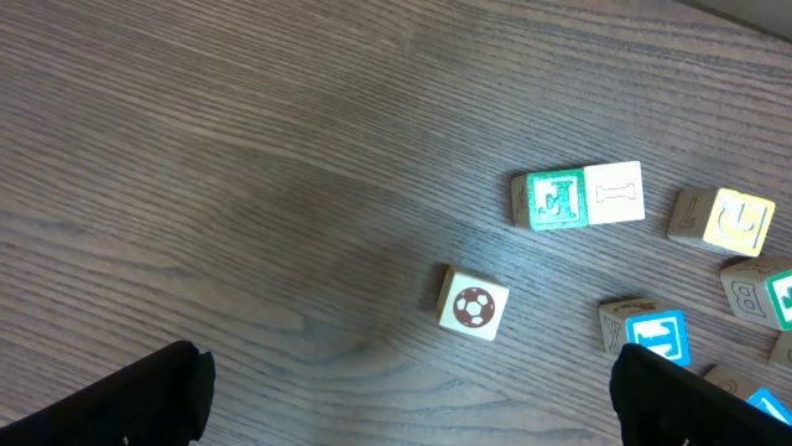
1. Which way is the green-faced cube @ 757,280, left or right of the gripper jaws? Answer in a sentence.
To bring the tool in line with the green-faced cube @ 757,280, nudge it right.
2. The ball-marked cube @ 472,302, relative to the gripper: left side or right side? Answer in a sentence.
Measured against the claw, the ball-marked cube @ 472,302 lies right.
3. remaining TCP advance to the green-faced cube @ 757,280? Answer in a sentence.
The axial distance from the jaws to the green-faced cube @ 757,280 is 4.2 inches.
